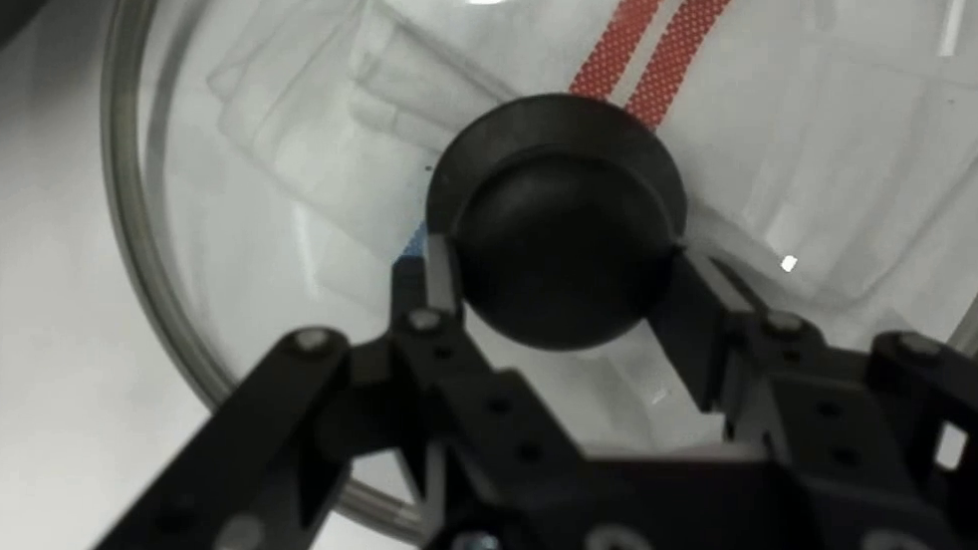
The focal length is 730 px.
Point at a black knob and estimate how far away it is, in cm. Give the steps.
Location: (568, 179)
Opposite edges: (500, 105), (625, 331)
Span in the image = √((625 − 500)² + (331 − 105)²) = 258 px
True span ≈ 5.9 cm
Distance from the camera = focal length × true span ÷ span in the image = 730 × 5.9 ÷ 258 = 16.7 cm
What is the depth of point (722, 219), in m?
0.206
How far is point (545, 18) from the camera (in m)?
0.187
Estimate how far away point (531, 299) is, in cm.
15.9
